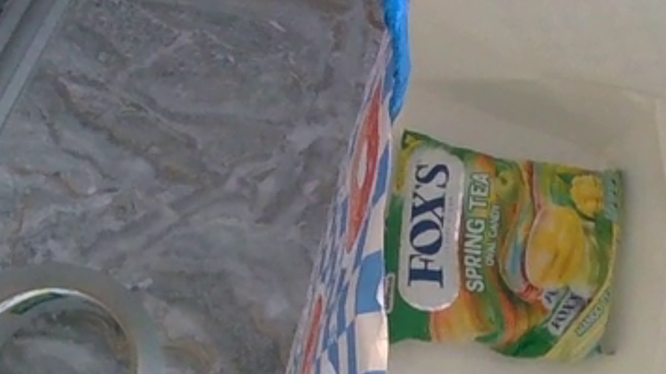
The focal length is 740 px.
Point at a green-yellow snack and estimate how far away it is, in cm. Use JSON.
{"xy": [506, 249], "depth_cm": 42.1}
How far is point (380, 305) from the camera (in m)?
0.140
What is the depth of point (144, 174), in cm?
42.6
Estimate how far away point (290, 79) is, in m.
0.464
